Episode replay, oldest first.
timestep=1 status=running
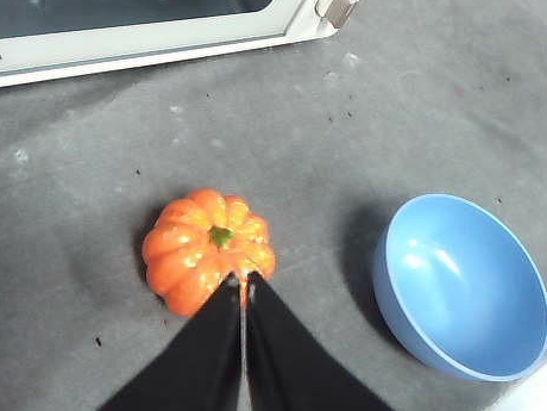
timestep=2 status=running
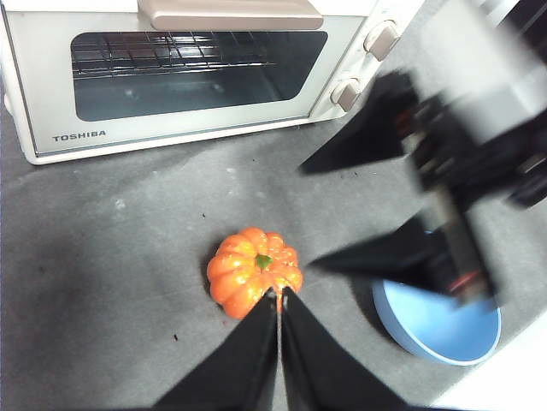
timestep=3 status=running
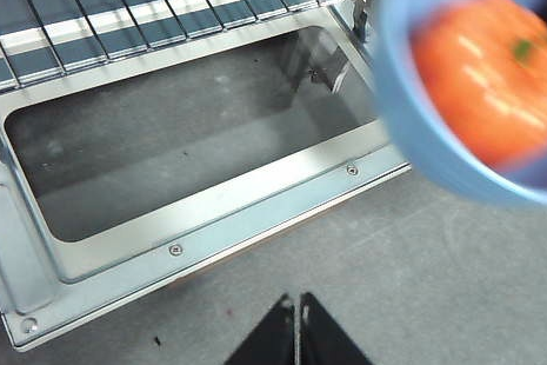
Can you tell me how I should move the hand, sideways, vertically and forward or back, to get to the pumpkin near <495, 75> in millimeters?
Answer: right: 87 mm / up: 32 mm / forward: 135 mm
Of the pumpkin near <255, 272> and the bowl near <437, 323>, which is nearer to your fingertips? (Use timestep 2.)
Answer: the pumpkin
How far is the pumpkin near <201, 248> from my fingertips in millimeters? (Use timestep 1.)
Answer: about 213 mm
